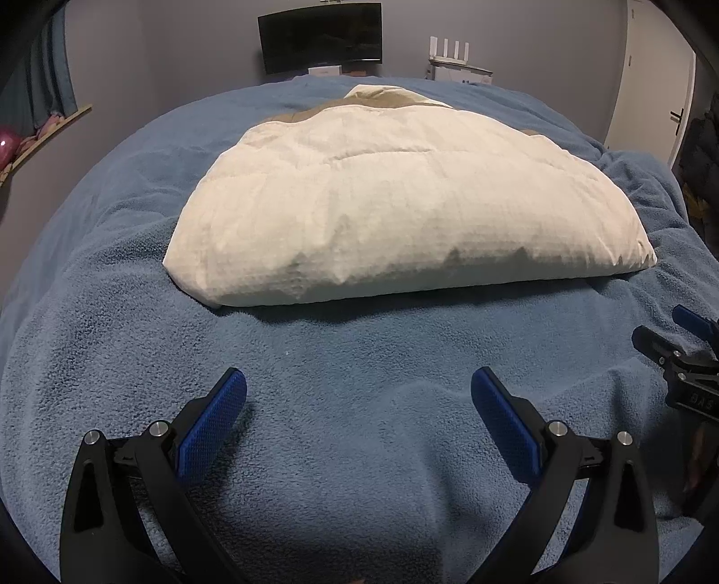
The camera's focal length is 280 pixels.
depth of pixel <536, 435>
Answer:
It's 6.0 centimetres away.
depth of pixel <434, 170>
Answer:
It's 21.1 centimetres away.
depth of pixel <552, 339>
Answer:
It's 17.4 centimetres away.
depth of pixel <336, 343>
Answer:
It's 17.1 centimetres away.
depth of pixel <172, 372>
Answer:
It's 14.6 centimetres away.
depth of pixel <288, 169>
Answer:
It's 22.6 centimetres away.
